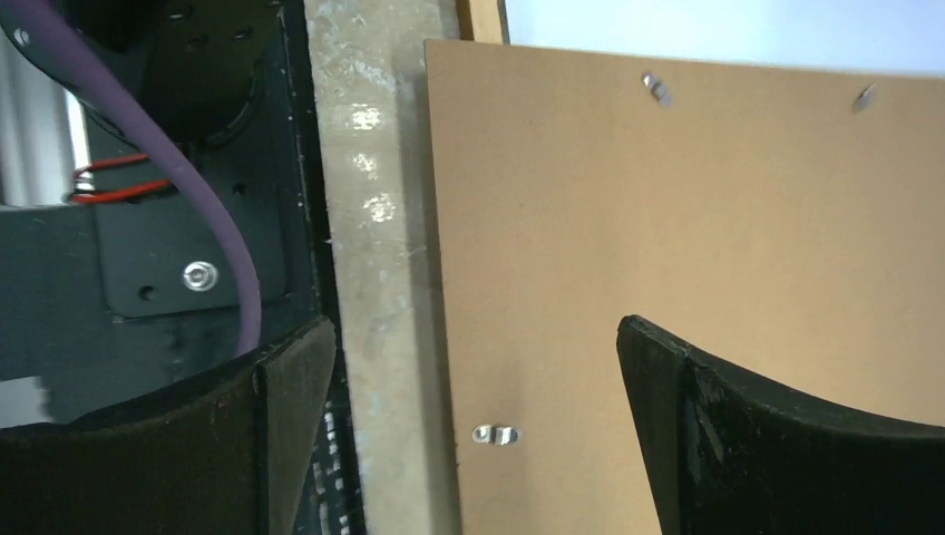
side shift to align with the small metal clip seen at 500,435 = right 0.011 metres
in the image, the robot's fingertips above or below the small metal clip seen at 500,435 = above
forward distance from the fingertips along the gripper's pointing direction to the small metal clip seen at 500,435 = 0.007 metres
